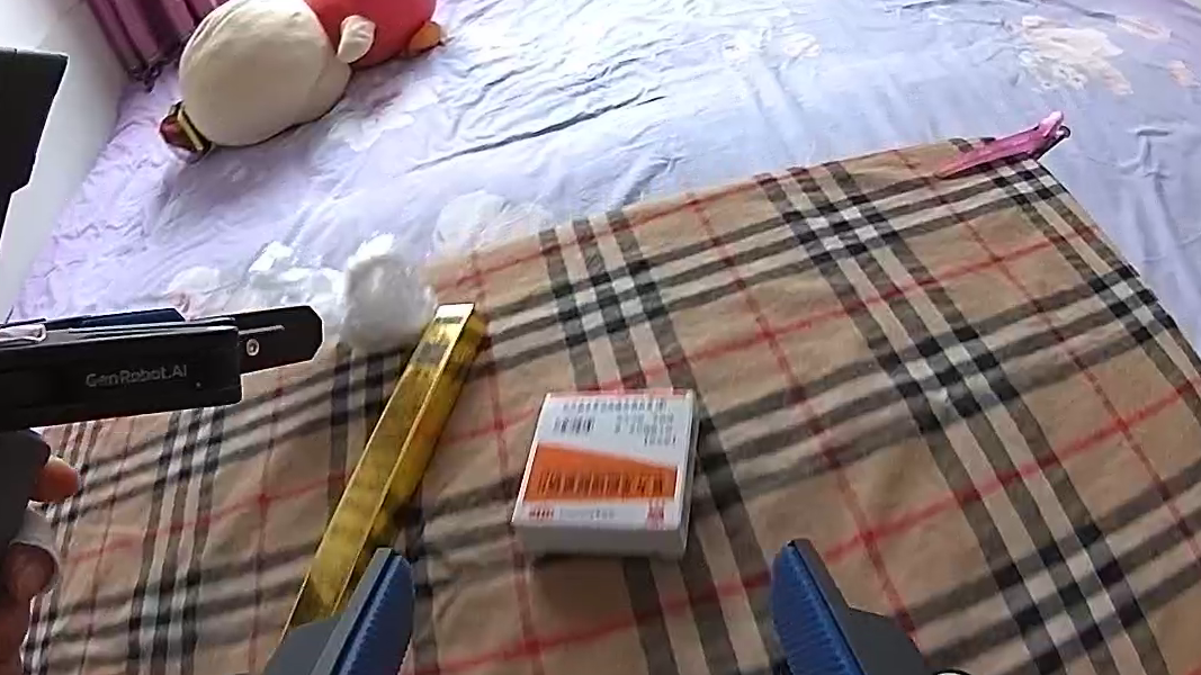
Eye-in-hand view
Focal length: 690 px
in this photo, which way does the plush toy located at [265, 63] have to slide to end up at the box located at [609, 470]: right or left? Right
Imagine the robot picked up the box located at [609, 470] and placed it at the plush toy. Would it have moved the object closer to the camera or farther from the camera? Farther
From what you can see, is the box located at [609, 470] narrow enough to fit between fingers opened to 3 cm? No
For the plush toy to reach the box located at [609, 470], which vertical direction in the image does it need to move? Down
